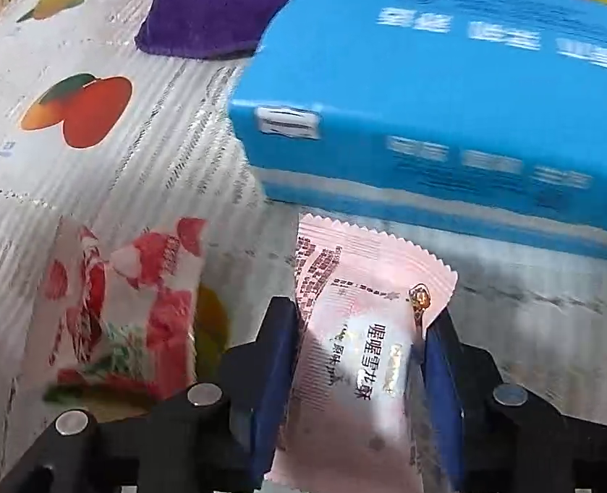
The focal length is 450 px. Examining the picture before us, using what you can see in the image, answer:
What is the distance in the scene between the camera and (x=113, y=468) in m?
0.071

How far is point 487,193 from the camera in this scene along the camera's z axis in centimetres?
12.0

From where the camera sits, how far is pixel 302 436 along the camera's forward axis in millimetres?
103

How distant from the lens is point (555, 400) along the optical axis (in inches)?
4.69

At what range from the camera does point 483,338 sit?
13.3cm

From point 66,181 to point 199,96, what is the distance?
79 millimetres

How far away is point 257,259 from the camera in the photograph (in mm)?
161

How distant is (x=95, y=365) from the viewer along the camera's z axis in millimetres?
135

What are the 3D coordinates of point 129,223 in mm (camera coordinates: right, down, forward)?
(-74, -8, 178)

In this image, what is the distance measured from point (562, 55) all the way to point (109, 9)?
0.989ft

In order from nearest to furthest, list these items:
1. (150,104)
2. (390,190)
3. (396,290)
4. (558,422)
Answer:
1. (558,422)
2. (396,290)
3. (390,190)
4. (150,104)

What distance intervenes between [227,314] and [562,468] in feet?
0.387

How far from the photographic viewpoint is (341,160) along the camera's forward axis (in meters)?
0.129

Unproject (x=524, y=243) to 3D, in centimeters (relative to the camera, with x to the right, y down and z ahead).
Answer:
(7.6, 0.0, 14.1)

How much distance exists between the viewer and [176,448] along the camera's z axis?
6.8 centimetres

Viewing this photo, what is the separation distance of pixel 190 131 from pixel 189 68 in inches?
1.82

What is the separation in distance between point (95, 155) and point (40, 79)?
10.8 cm

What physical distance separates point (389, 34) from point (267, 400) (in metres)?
0.106

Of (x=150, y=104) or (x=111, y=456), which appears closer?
(x=111, y=456)

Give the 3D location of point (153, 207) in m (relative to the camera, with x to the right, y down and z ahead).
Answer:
(-0.063, -0.015, 0.180)

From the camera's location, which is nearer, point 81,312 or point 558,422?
point 558,422

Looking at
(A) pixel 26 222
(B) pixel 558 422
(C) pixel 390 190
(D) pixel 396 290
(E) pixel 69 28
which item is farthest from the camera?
(E) pixel 69 28

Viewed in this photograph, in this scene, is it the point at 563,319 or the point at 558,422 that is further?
the point at 563,319
